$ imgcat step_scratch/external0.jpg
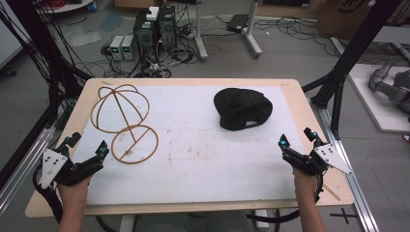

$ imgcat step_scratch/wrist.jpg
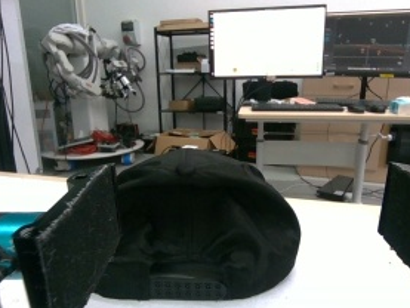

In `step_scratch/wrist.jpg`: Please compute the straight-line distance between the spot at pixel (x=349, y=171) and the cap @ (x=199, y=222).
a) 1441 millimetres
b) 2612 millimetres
b) 2612 millimetres

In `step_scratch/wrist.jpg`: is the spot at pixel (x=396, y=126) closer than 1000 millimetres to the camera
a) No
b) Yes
a) No

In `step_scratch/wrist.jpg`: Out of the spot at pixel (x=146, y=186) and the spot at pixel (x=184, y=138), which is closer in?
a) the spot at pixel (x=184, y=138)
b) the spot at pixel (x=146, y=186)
b) the spot at pixel (x=146, y=186)

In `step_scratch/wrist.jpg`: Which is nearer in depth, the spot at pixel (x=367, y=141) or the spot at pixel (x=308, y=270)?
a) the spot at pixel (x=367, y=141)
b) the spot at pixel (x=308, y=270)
b) the spot at pixel (x=308, y=270)

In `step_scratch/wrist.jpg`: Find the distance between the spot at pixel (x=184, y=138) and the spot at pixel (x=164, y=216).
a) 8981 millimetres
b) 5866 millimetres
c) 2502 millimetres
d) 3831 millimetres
c) 2502 millimetres

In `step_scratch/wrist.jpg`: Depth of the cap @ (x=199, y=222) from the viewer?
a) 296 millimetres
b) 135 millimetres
a) 296 millimetres

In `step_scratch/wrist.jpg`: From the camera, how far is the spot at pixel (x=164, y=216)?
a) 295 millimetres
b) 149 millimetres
a) 295 millimetres

